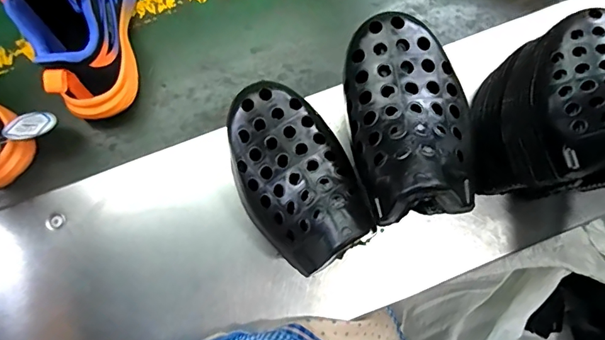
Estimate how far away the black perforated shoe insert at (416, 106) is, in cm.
29.1
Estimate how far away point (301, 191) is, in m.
0.298
